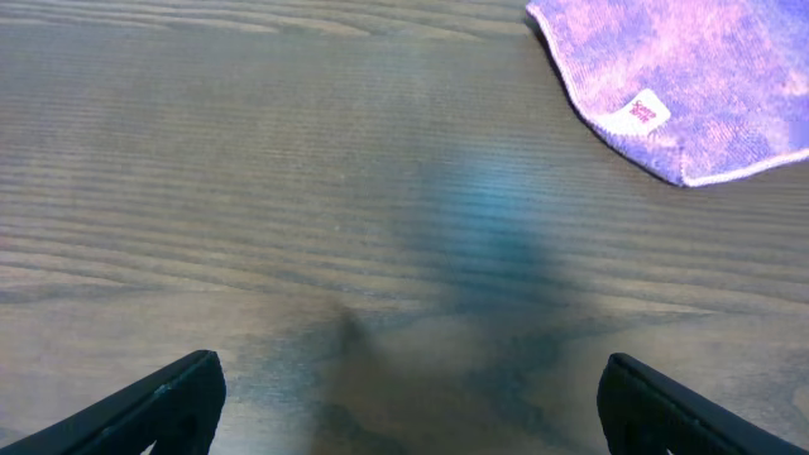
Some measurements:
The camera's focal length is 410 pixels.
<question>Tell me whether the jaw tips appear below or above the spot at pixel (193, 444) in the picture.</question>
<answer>above</answer>
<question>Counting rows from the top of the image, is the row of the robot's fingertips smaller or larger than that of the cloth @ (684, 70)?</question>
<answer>larger</answer>
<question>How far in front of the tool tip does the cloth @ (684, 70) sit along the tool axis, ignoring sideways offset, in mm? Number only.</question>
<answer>190</answer>
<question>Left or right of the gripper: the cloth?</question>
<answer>right</answer>
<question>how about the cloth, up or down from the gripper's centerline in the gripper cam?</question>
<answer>up</answer>
